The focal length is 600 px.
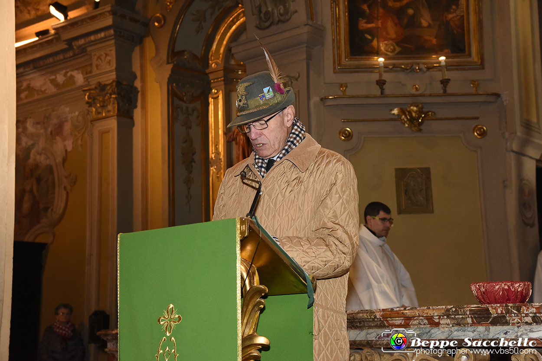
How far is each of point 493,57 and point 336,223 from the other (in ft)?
15.5

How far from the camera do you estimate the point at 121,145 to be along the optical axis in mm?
8547

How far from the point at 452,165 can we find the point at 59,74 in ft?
21.4

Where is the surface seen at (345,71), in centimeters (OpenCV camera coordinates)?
(75, -111, 607)

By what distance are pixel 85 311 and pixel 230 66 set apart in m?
4.17

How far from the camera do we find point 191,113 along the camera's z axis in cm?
887

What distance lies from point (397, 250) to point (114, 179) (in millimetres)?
4337

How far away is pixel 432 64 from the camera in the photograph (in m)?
6.05

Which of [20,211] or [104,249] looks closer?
[104,249]

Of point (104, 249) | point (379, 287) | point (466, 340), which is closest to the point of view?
point (466, 340)

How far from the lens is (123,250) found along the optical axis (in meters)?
1.78

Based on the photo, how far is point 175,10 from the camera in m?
8.58

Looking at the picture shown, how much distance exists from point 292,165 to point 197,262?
2.44ft

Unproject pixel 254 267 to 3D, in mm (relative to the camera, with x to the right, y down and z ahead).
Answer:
(-47, 246, 1702)

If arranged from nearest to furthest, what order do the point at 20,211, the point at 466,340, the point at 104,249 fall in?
the point at 466,340, the point at 104,249, the point at 20,211

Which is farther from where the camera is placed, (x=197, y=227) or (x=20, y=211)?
(x=20, y=211)

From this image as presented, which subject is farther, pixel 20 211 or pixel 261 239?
pixel 20 211

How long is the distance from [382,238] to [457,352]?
3.05m

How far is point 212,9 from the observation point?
8883mm

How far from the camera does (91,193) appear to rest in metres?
8.80

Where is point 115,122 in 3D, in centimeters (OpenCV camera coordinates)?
(-219, -83, 852)

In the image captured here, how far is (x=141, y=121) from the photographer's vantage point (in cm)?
878

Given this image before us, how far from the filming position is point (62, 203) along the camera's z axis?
9234 mm
